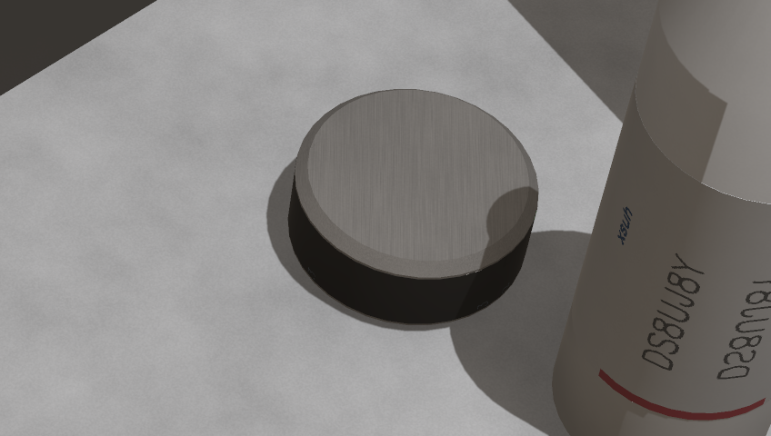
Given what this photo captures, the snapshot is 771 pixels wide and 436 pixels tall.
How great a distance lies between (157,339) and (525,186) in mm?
137

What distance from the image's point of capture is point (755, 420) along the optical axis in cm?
86.1

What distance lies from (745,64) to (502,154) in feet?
0.641

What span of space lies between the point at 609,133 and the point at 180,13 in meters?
0.167

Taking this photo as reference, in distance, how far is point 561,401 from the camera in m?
0.886

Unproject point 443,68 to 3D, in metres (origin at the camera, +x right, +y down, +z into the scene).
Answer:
(0.022, -0.056, 0.986)

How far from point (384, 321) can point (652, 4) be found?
0.197 metres

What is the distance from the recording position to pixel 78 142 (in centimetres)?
94.3

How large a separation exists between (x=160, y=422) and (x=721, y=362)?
0.187 meters

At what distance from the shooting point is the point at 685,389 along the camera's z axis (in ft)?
2.738

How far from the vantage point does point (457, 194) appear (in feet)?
2.959

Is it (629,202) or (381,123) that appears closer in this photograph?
(629,202)

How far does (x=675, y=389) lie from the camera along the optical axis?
836 millimetres

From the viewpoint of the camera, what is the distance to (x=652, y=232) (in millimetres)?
793

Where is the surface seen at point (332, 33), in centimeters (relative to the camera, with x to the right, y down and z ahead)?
(-2.0, -7.0, 99.1)

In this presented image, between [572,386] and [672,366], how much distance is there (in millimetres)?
55

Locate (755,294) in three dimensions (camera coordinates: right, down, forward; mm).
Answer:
(112, 23, 796)

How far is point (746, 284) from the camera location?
0.792 meters

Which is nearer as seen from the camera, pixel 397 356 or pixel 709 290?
pixel 709 290

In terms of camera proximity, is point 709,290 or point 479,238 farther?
point 479,238

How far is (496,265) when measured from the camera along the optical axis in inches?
35.16
